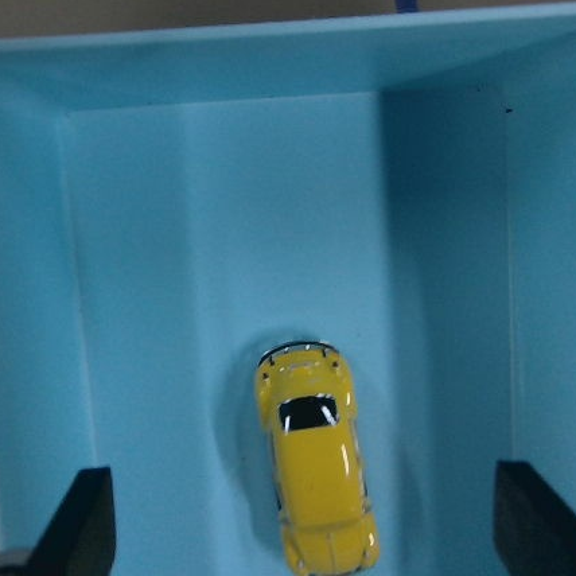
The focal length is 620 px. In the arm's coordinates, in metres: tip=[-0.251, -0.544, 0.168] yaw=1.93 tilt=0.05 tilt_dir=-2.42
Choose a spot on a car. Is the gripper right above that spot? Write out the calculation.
Car: pixel (306, 393)
Going straight down, the gripper lands at: (285, 362)
Gap right in the picture ≈ 0.009 m
Gap up in the picture ≈ -0.012 m
Picture right, in the arm's axes = (cos(yaw), sin(yaw)) = (cos(1.93), sin(1.93)) = (-0.352, 0.936)
Picture up, in the arm's axes = (-sin(yaw), cos(yaw)) = (-0.936, -0.352)
Move = gap right × picture right + gap up × picture up = 0.009 × (-0.352, 0.936) + (-0.012) × (-0.936, -0.352) = (0.008, 0.013) m
New position = tip + move = (-0.251, -0.544) + (0.008, 0.013) = (-0.243, -0.531) m
Length of the move = √(0.008² + 0.013²) = 0.015 m
Lined up (within 0.02 m)? 0.015 < 0.02, so yes
